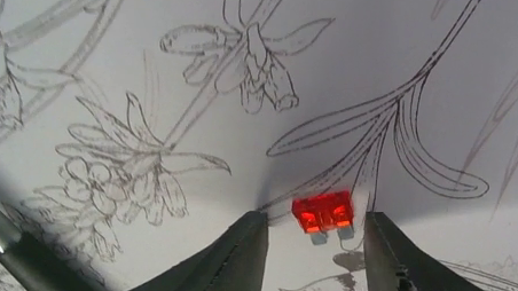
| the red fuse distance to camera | 0.147 m |
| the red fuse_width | 0.018 m |
